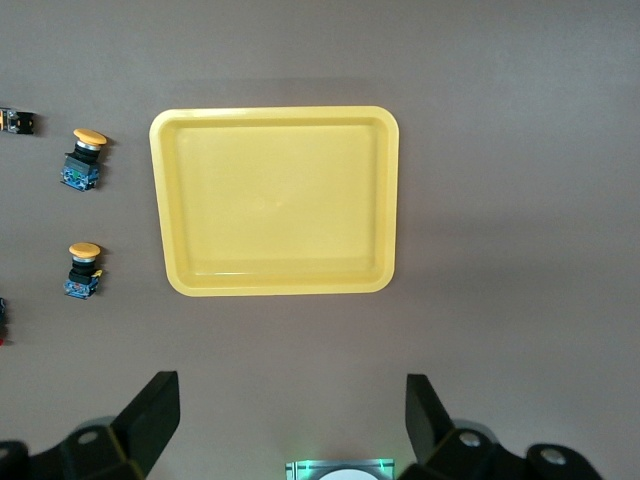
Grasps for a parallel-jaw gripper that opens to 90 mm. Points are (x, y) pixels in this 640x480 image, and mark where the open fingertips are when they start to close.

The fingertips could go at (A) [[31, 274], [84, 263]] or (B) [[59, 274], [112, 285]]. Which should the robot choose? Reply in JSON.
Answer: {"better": "B", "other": "finger_hits_object"}

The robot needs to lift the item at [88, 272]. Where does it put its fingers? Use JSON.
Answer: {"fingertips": [[71, 264], [108, 274]]}

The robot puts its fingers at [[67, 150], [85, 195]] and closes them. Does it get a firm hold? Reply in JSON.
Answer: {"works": true}

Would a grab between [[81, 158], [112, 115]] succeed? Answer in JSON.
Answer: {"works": false, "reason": "finger_hits_object"}

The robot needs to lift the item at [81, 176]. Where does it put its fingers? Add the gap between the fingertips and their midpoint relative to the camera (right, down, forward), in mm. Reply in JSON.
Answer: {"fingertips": [[67, 150], [108, 168]], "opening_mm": 59, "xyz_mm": [-327, -115, 536]}

